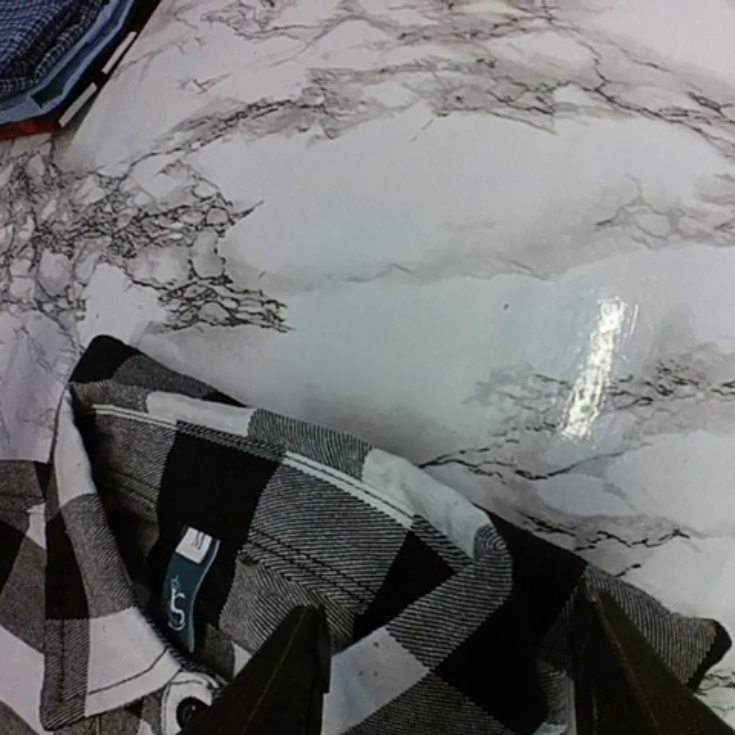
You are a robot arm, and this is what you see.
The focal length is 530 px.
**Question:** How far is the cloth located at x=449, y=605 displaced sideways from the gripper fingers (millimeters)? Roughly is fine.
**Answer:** Right 3 mm.

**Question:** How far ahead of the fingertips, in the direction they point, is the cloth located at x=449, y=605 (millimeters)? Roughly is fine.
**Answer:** Roughly 10 mm.

